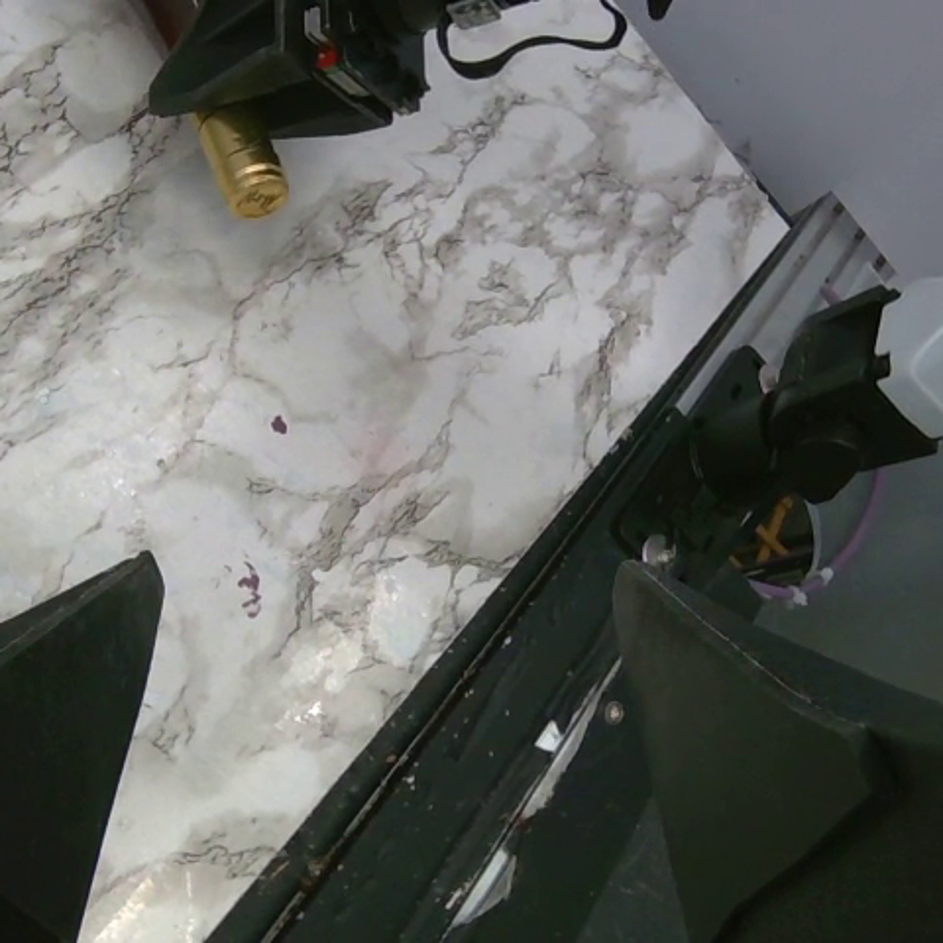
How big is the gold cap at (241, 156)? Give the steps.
True span: about 4.5 cm
Opposite edges: (222, 109), (265, 214)
Span in pixels = sqrt((265 - 222)^2 + (214 - 109)^2) = 113 px
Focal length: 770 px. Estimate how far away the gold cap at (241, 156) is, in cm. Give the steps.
Distance = focal length * true span / span in pixels = 770 * 4.5 / 113 = 30.7 cm
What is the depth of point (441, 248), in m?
0.455
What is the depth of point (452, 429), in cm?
42.6
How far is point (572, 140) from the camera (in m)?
0.531
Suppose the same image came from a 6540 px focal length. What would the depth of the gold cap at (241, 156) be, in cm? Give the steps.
Distance = focal length * true span / span in pixels = 6540 * 4.5 / 113 = 260.4 cm
